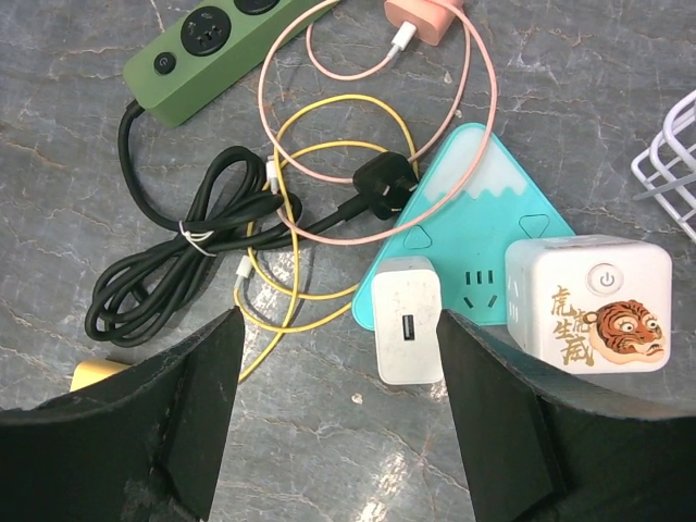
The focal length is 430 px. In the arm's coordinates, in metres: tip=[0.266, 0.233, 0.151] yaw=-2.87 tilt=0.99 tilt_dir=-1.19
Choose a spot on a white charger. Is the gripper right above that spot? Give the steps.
White charger: pixel (407, 296)
Where the gripper would land: (370, 317)
Gap right in the picture ≈ 0.023 m
Gap up in the picture ≈ 0.010 m
Picture right, in the arm's axes = (cos(yaw), sin(yaw)) = (cos(-2.87), sin(-2.87)) = (-0.963, -0.268)
Picture up, in the arm's axes = (-sin(yaw), cos(yaw)) = (0.268, -0.963)
Move = gap right × picture right + gap up × picture up = 0.023 × (-0.963, -0.268) + 0.010 × (0.268, -0.963) = (-0.019, -0.016) m
New position = tip + move = (0.266, 0.233) + (-0.019, -0.016) = (0.247, 0.217) m
Length of the move = √((-0.019)² + (-0.016)²) = 0.025 m
Lined up (within 0.02 m)? 0.025 ≥ 0.02, so no
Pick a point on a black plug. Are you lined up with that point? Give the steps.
Black plug: pixel (385, 182)
Where the gripper would land: (370, 317)
Gap right in the picture ≈ 0.009 m
Gap up in the picture ≈ 0.082 m
Picture right, in the arm's axes = (cos(yaw), sin(yaw)) = (cos(-2.87), sin(-2.87)) = (-0.963, -0.268)
Picture up, in the arm's axes = (-sin(yaw), cos(yaw)) = (0.268, -0.963)
Move = gap right × picture right + gap up × picture up = 0.009 × (-0.963, -0.268) + 0.082 × (0.268, -0.963) = (0.013, -0.081) m
New position = tip + move = (0.266, 0.233) + (0.013, -0.081) = (0.279, 0.152) m
Length of the move = √(0.013² + (-0.081)²) = 0.082 m
Lined up (within 0.02 m)? 0.082 ≥ 0.02, so no
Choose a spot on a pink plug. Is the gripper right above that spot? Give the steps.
Pink plug: pixel (431, 19)
Where the gripper would land: (370, 317)
Gap right in the picture ≈ 0.040 m
Gap up in the picture ≈ 0.188 m
Picture right, in the arm's axes = (cos(yaw), sin(yaw)) = (cos(-2.87), sin(-2.87)) = (-0.963, -0.268)
Picture up, in the arm's axes = (-sin(yaw), cos(yaw)) = (0.268, -0.963)
Move = gap right × picture right + gap up × picture up = 0.040 × (-0.963, -0.268) + 0.188 × (0.268, -0.963) = (0.012, -0.192) m
New position = tip + move = (0.266, 0.233) + (0.012, -0.192) = (0.278, 0.041) m
Length of the move = √(0.012² + (-0.192)²) = 0.192 m
Lined up (within 0.02 m)? 0.192 ≥ 0.02, so no
